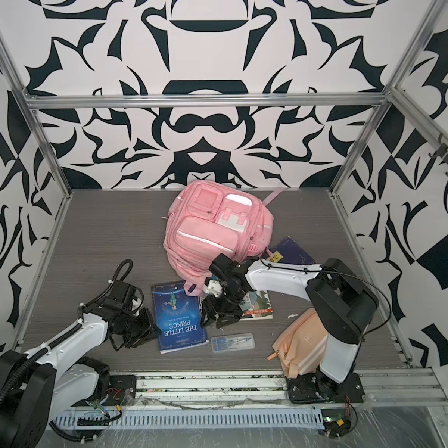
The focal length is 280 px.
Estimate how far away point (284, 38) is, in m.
0.833
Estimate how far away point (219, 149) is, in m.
1.140
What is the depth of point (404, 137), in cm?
89.8
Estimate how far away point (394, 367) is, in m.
0.802
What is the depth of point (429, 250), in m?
0.795
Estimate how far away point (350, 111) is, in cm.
100.3
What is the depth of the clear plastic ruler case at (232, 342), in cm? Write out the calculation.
Edge pixels: (211, 345), (254, 339)
Physical size ≈ 13.1 cm
Apparent size = √((254 - 211)² + (345 - 339)²) = 43 px
Distance from the camera = focal length · physical size / apparent size = 280 · 13.1 / 43 = 85.3 cm
